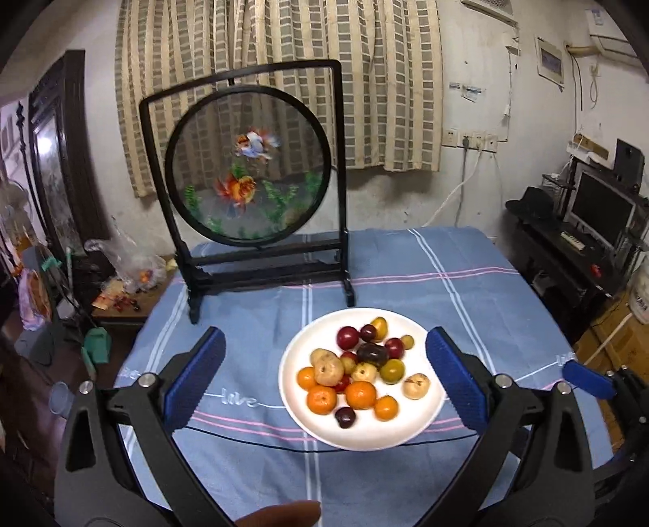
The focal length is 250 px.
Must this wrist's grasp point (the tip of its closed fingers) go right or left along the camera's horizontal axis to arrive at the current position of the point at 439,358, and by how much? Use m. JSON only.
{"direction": "right", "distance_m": 0.050}

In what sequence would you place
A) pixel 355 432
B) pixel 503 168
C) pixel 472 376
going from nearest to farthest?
pixel 472 376, pixel 355 432, pixel 503 168

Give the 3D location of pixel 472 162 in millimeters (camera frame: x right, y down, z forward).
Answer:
(730, -465, 1005)

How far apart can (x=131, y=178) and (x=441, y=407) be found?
4.714 ft

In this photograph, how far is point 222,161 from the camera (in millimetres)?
379

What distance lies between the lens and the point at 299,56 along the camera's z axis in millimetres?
719

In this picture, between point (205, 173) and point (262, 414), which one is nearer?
point (262, 414)

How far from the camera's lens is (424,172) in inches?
41.44

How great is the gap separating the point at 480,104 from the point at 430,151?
43.3 centimetres

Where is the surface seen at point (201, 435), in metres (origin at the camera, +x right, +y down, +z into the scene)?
(-0.184, 0.270, 0.269)

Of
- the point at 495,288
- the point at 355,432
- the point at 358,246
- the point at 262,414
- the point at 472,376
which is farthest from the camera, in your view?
the point at 358,246

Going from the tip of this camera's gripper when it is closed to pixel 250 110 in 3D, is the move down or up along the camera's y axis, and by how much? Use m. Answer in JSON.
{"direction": "up", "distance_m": 0.269}

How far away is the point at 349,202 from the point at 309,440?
1.030 meters

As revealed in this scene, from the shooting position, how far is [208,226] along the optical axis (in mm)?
441

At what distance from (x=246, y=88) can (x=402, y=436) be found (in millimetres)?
553

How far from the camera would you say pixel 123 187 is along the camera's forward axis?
3.321 feet

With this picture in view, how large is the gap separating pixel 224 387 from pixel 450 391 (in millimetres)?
375

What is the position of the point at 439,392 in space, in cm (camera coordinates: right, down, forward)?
(16.8, 19.8, 29.7)

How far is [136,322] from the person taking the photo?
0.838m

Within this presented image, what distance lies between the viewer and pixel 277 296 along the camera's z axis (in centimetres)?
52.3

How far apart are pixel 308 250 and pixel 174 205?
28.4 cm

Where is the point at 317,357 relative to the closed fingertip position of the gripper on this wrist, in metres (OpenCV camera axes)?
(-0.009, 0.114, 0.218)

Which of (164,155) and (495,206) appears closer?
(164,155)

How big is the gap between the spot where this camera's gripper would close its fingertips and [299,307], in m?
0.379

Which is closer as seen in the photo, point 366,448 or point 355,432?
point 366,448

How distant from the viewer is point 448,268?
1.760 ft

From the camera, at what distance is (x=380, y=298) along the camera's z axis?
1.643 ft
